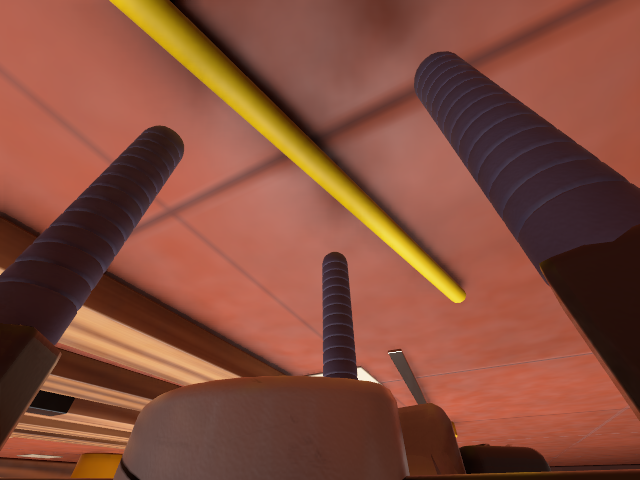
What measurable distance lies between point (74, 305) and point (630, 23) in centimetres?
23.3

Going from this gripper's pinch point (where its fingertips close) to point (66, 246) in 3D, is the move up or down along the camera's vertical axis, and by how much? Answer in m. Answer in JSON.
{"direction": "down", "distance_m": 0.036}

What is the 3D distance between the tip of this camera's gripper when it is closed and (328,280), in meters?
0.064

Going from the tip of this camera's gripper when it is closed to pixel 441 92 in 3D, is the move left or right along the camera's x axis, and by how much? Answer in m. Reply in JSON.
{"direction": "right", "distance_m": 0.041}

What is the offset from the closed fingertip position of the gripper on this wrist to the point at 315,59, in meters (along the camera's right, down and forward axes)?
(0.003, -0.052, -0.010)

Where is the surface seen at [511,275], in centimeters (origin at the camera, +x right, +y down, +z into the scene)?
(18.2, 3.4, 25.4)

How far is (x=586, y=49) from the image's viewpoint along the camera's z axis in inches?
4.89

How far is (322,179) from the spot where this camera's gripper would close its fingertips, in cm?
2.2

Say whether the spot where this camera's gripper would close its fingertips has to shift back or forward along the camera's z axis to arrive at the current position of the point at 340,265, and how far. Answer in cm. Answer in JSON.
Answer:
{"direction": "forward", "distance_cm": 3.1}

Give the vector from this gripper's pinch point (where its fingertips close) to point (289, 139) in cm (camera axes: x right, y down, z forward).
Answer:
(-1.1, -1.9, 0.4)

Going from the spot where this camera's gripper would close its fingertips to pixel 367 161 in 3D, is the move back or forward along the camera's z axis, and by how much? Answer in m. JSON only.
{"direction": "forward", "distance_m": 0.030}

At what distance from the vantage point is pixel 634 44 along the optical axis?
123mm

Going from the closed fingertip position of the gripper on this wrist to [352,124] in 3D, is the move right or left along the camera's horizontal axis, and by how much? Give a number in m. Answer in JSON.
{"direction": "right", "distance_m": 0.023}

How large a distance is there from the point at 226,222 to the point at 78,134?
9.7cm

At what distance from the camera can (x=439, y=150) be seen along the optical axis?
0.528ft

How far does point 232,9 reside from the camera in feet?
0.374

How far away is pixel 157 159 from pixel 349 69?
9.7 cm

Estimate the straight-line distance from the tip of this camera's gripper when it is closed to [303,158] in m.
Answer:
0.016

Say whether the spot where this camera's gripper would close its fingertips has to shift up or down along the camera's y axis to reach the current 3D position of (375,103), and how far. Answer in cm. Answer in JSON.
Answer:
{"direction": "up", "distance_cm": 3.8}

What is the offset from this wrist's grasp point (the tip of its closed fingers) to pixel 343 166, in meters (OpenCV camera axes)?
(0.020, -0.012, 0.032)
